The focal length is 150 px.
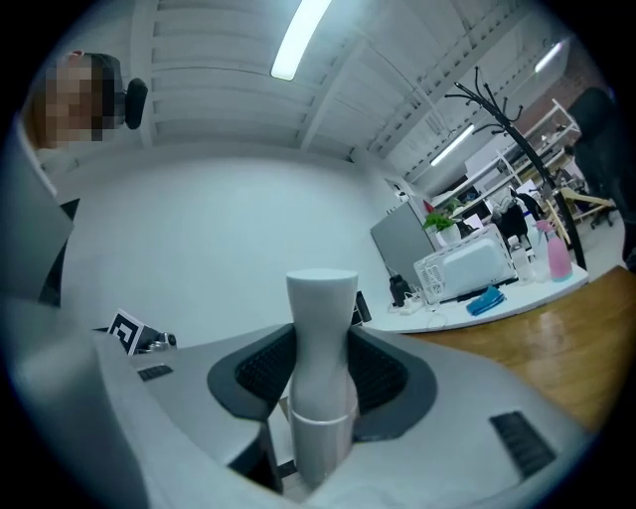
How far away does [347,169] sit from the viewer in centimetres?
192.2

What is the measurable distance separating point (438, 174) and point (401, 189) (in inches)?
74.98

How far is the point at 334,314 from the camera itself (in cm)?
9.7

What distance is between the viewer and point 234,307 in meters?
0.735

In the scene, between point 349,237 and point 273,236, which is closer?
point 273,236

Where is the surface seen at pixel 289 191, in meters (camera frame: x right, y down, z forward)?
(-0.266, -0.544, 1.273)

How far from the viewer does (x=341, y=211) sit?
1.457 meters

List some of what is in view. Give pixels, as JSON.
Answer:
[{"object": "bottle", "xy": [321, 368]}]

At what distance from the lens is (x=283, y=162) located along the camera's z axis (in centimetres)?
141.4

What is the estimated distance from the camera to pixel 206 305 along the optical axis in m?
0.673

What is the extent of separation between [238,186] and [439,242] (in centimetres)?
164.0

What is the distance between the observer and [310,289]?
0.096 meters

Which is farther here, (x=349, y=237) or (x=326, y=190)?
(x=326, y=190)

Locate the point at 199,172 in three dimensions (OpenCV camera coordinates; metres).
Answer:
(-0.987, -0.656, 0.951)

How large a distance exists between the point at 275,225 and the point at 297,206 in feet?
0.947

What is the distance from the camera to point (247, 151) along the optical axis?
1.274 m

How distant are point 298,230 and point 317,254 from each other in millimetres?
235

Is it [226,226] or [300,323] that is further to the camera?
[226,226]
